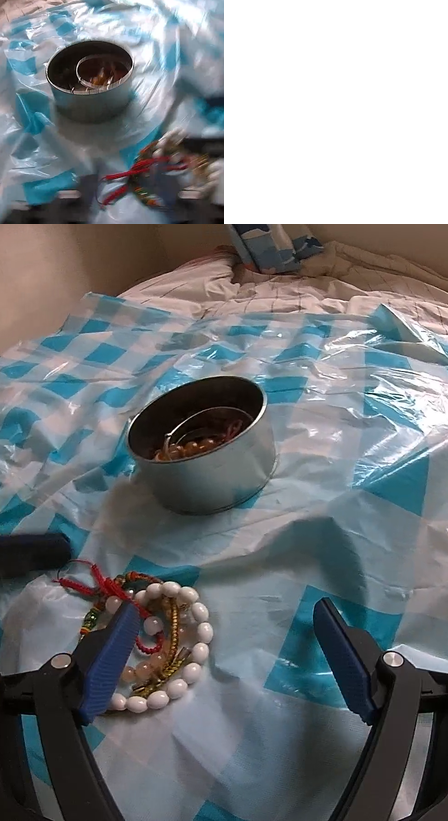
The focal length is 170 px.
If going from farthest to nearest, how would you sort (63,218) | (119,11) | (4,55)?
(119,11)
(4,55)
(63,218)

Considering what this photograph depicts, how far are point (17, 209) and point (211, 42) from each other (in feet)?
1.232

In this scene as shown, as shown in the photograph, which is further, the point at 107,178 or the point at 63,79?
the point at 63,79

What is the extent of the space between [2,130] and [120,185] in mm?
148

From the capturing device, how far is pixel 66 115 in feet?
0.607

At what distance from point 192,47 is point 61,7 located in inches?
16.13

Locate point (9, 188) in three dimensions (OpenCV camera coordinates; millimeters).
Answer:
(-102, 72, 129)

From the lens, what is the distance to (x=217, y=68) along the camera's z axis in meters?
0.214

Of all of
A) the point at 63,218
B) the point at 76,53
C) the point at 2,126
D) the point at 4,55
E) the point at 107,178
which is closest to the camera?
the point at 63,218

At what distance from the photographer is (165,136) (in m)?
0.155

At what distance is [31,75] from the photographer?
224 millimetres

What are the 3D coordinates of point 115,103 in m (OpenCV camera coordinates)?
(0.004, -0.008, 0.176)

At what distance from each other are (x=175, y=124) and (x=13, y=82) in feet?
0.703

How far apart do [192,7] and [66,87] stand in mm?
457

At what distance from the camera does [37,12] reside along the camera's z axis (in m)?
0.421

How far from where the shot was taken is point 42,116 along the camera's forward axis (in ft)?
0.598

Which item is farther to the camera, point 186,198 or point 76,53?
point 76,53

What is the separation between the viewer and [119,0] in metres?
0.417

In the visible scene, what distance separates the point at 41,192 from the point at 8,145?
65 millimetres

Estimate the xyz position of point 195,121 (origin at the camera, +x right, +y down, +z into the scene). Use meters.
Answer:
(0.093, 0.010, 0.172)

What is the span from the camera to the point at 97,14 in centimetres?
38.0

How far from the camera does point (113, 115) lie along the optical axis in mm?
188

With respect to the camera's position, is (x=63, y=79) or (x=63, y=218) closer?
(x=63, y=218)
